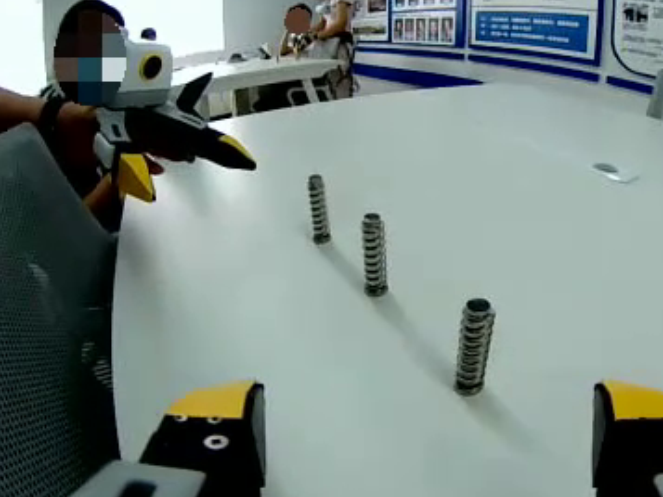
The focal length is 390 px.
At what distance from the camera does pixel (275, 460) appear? Maybe 17.2 centimetres.
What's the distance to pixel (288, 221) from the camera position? 38.7 centimetres or so.
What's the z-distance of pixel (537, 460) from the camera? Approximately 14.7 centimetres.
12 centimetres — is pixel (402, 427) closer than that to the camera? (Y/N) N
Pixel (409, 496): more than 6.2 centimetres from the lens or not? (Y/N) Y
